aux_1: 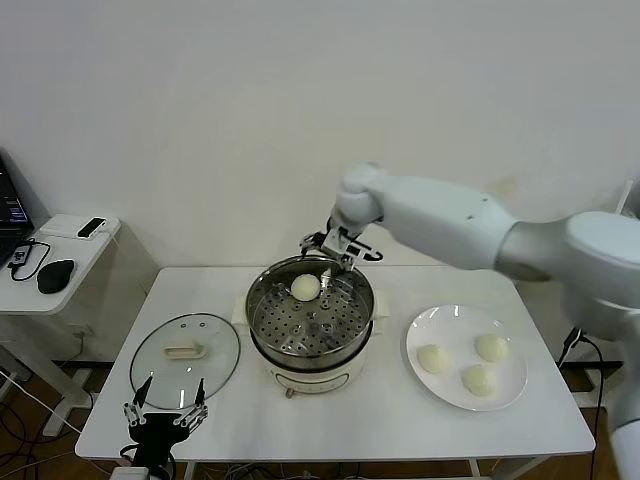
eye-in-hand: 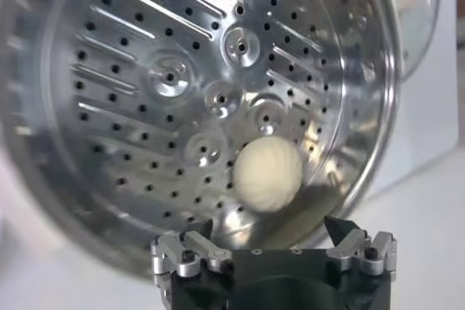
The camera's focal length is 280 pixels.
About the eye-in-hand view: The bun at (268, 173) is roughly 7.1 cm across.
